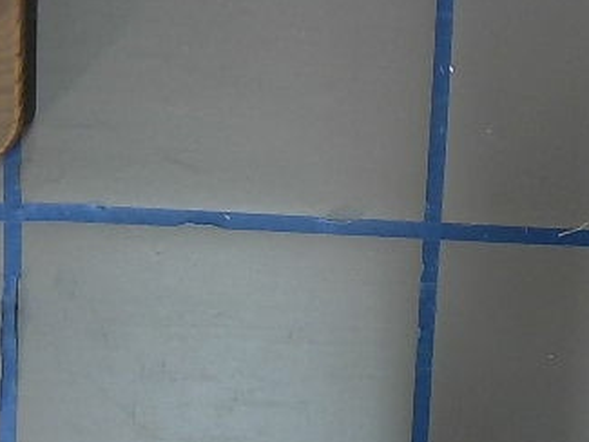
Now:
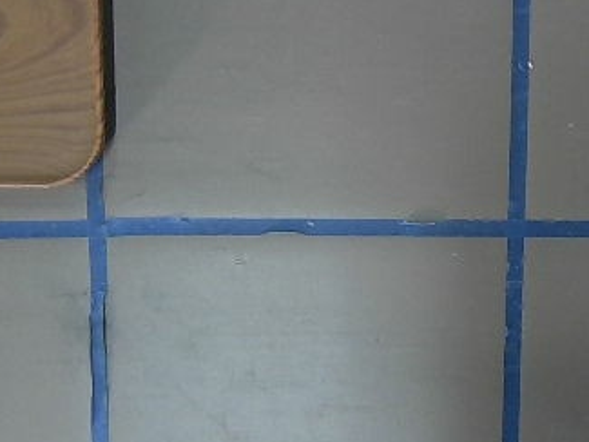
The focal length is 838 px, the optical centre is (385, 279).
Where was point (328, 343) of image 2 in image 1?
[241, 337]
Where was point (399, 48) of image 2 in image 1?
[322, 46]
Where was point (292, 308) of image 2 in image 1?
[206, 301]
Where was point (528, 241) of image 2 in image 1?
[443, 244]
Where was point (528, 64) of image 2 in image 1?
[449, 68]
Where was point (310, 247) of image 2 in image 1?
[226, 240]
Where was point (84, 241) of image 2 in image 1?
out of view
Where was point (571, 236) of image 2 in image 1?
[486, 240]
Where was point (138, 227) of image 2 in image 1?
[54, 213]
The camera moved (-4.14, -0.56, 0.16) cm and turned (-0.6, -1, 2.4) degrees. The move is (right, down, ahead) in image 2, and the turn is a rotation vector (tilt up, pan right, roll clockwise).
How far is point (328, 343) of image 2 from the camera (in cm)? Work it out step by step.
Match in image 1: (241, 337)
Lens distortion: small
Without the rotation = (241, 337) rotated by (0.6, 1, -2.4) degrees = (258, 334)
Disparity in x = 258 - 328 = -70 px
Pixels from centre = 258 - 385 = -127 px
Depth = (focal length · move right - pixels from centre · move ahead) / disparity = (838 · (-4.14) - (-127) · 0.16) / (-70) = (-3469.32 - (-20.32)) / (-70) = -3449 / (-70) = 49.3 cm
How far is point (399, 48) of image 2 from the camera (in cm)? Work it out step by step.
Match in image 1: (322, 46)
Lens distortion: small
Without the rotation = (322, 46) rotated by (0.6, 1, -2.4) degrees = (327, 39)
Disparity in x = 327 - 399 = -72 px
Pixels from centre = 327 - 385 = -58 px
Depth = (focal length · move right - pixels from centre · move ahead) / disparity = (838 · (-4.14) - (-58) · 0.16) / (-72) = (-3469.32 - (-9.28)) / (-72) = -3460.04 / (-72) = 48.1 cm
